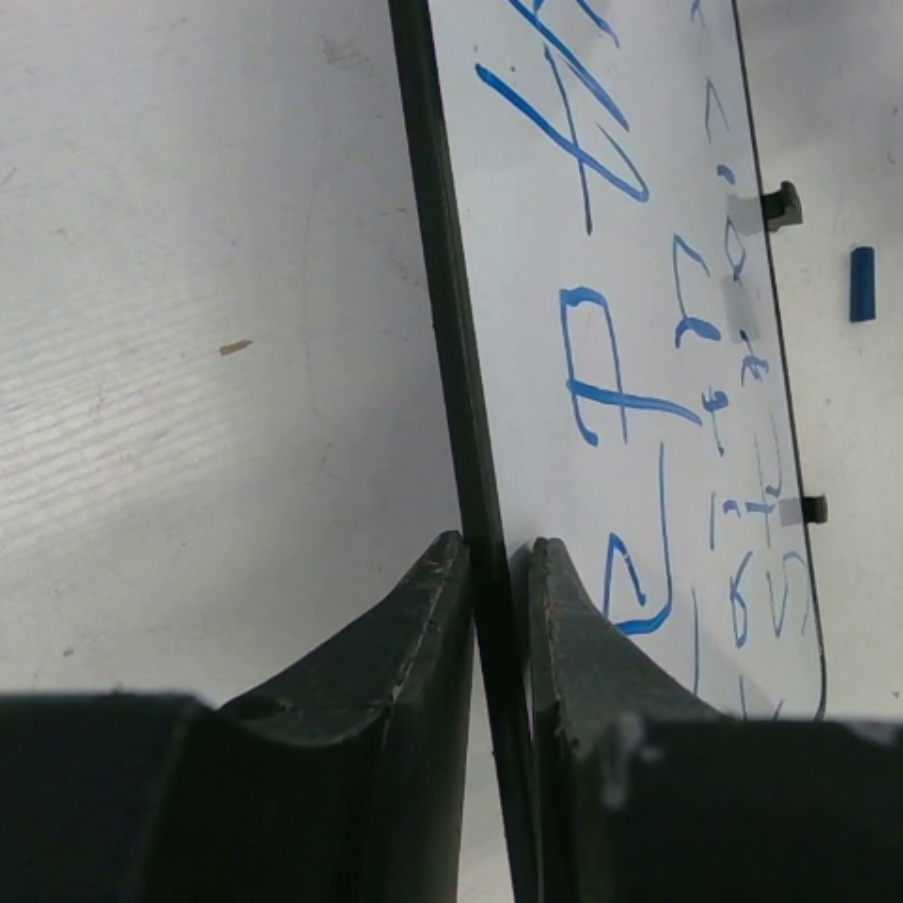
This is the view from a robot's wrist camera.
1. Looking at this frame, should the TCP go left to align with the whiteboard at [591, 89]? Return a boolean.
false
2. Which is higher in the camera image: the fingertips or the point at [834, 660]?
the fingertips
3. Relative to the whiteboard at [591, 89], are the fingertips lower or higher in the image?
lower
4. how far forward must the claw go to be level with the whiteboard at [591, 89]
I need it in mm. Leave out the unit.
118
